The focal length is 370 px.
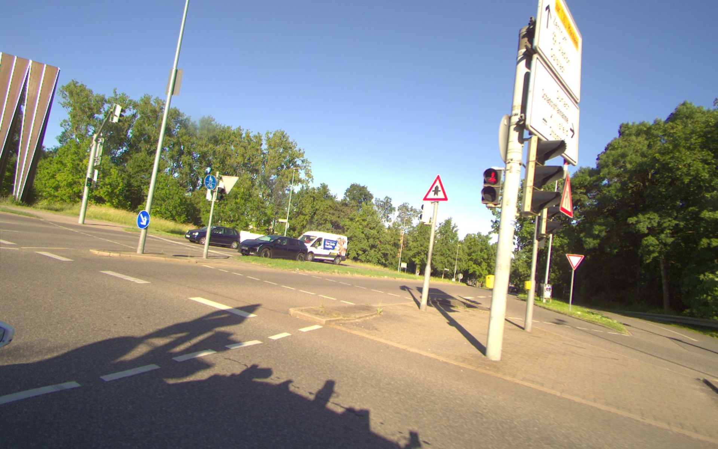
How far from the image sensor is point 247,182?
234ft

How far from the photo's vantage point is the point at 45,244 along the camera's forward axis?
11787mm

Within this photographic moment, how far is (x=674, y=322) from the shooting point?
20.0 meters

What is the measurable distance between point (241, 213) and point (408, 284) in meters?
53.0

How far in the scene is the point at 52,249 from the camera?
34.9ft

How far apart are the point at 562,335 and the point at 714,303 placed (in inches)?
501

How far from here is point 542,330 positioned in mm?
10074

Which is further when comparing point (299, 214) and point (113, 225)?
point (299, 214)

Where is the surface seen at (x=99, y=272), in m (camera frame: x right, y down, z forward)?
(-5.70, 0.81, 8.05)

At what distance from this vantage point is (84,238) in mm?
15722

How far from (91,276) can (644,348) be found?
14.0 meters

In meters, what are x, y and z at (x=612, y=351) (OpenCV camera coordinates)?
(5.73, 2.55, 8.40)

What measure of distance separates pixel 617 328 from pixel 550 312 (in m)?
3.38

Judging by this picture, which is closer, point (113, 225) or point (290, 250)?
point (290, 250)

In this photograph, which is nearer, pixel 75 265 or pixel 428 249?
pixel 75 265

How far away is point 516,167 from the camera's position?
5727 mm

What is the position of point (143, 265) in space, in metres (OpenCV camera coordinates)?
(-5.99, 0.82, 10.16)

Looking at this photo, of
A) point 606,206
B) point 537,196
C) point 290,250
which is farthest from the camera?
point 606,206

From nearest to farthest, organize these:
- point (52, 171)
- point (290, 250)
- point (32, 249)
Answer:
point (32, 249) < point (290, 250) < point (52, 171)

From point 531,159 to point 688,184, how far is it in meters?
19.4

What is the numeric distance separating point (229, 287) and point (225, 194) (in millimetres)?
8067

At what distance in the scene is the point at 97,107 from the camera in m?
74.1

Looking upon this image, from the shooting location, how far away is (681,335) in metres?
15.1
